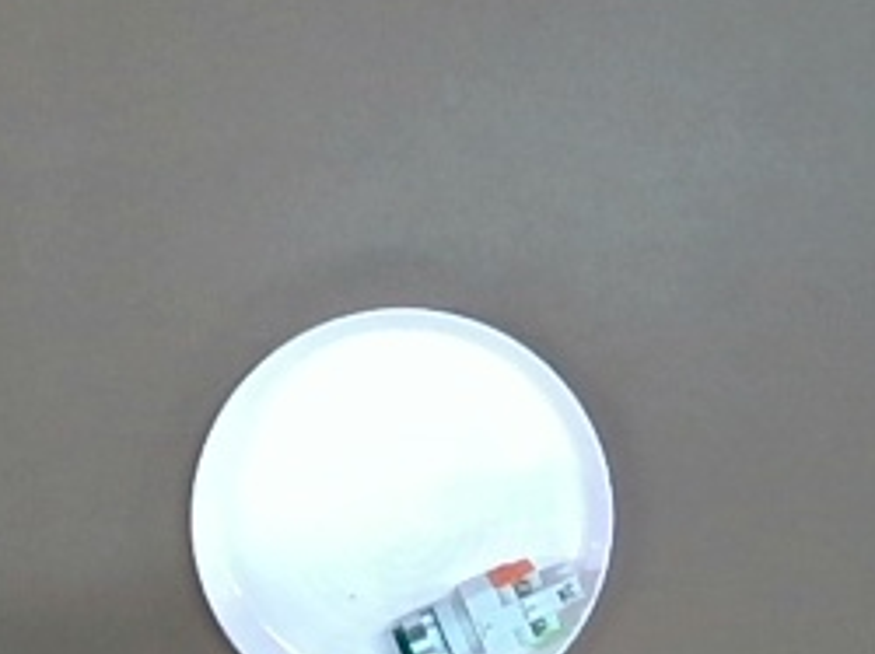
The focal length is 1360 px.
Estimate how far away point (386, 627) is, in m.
0.609
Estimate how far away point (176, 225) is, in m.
0.593
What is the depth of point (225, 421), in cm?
59.2
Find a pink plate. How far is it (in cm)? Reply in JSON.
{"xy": [383, 480], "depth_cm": 60.1}
